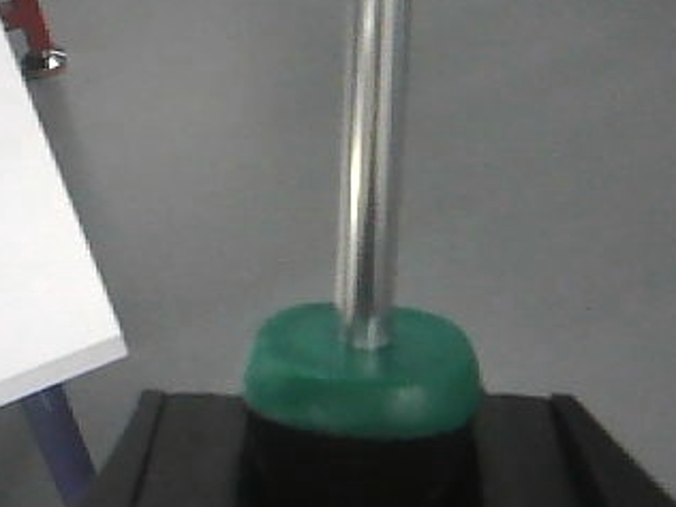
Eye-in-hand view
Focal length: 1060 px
[INFO] which nearer point x=431, y=262 vs point x=373, y=439: Point x=373, y=439
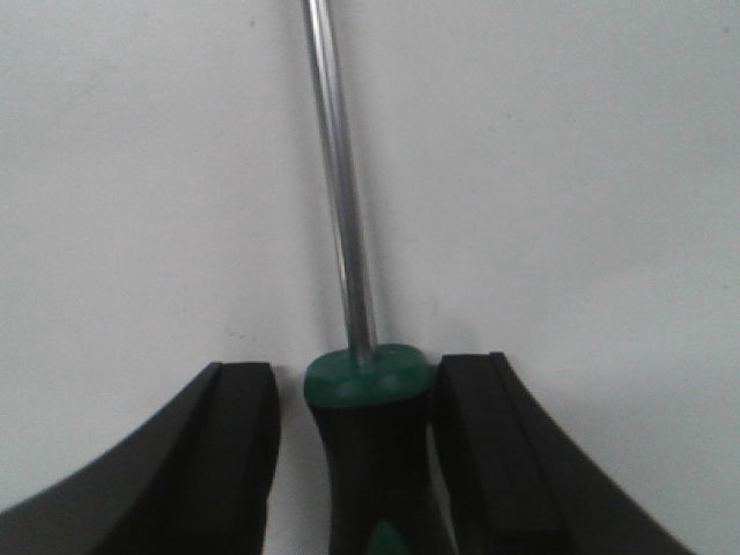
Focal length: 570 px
[INFO] which nearer point x=586, y=26 vs point x=249, y=532: Point x=249, y=532
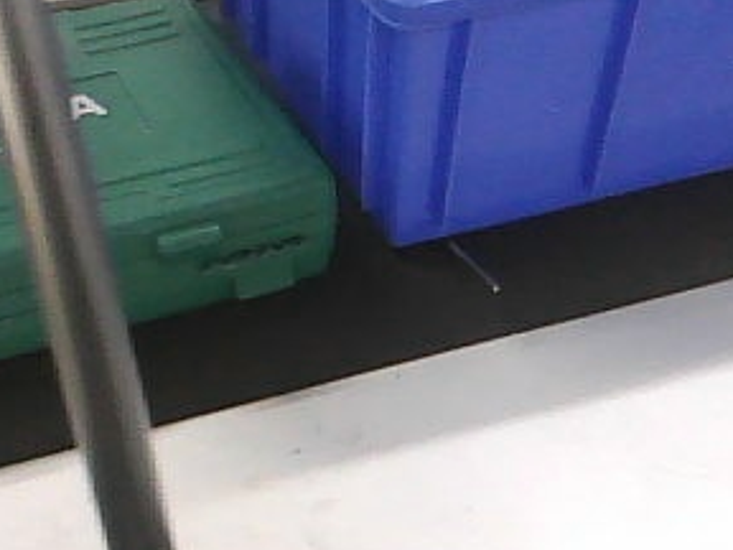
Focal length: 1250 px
[INFO] which nearer point x=192, y=8 vs point x=169, y=350: Point x=169, y=350
